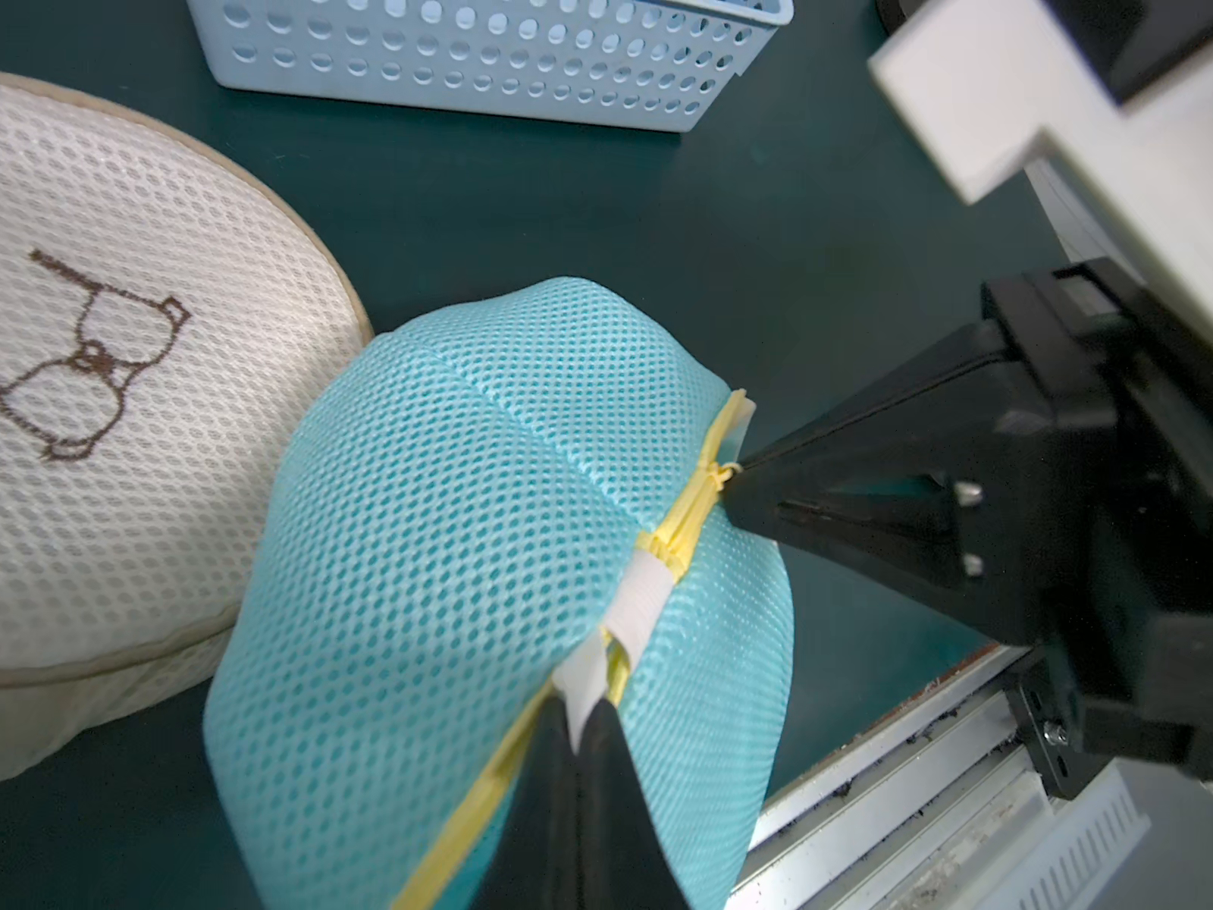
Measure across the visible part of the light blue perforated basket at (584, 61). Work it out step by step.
True size ≈ 26.4 cm
Edges: (209, 65), (748, 65)
Apparent size = 748 - 209 = 539 px
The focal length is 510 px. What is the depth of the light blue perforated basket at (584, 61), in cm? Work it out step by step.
Distance from the camera = focal length × true size / apparent size = 510 × 26.4 / 539 = 25.0 cm
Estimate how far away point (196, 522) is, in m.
0.14
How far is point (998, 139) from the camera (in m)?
0.08
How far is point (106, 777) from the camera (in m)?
0.16
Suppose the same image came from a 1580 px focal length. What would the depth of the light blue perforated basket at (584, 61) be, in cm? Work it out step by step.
Distance from the camera = focal length × true size / apparent size = 1580 × 26.4 / 539 = 77.4 cm
